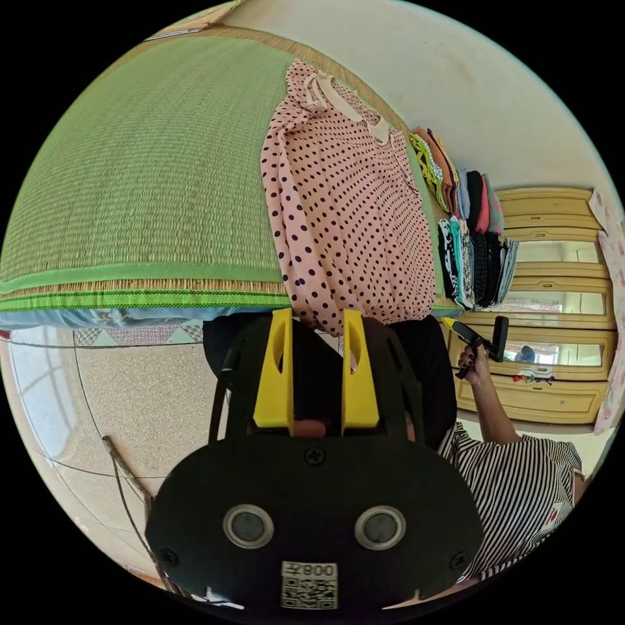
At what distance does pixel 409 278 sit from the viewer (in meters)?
0.375

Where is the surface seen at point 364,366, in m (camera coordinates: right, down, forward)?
(0.023, 0.022, 0.082)

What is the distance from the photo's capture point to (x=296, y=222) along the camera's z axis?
0.191 metres

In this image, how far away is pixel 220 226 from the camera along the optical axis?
6.69 inches

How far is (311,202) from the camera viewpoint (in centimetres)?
22.4

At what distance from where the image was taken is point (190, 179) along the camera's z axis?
14.2 cm

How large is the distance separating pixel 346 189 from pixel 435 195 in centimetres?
77.6

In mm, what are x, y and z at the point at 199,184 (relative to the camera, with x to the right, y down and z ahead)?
(-131, -153, 150)

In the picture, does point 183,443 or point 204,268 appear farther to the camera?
point 183,443

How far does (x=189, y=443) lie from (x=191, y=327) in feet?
1.866

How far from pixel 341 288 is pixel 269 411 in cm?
19.6

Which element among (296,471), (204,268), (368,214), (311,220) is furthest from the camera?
(368,214)

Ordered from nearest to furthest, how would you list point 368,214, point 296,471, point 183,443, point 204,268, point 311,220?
point 296,471 < point 204,268 < point 311,220 < point 368,214 < point 183,443

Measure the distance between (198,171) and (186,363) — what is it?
732 mm

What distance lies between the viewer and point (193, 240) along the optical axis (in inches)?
6.02

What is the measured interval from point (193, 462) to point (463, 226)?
3.223 ft

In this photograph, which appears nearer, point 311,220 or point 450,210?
point 311,220

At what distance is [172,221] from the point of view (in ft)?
0.449

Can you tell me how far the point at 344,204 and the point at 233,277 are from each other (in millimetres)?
212

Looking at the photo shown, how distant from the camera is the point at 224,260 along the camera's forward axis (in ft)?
0.571

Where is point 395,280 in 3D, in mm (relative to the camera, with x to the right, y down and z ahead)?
(152, -72, 324)

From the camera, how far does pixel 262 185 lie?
19.8 centimetres
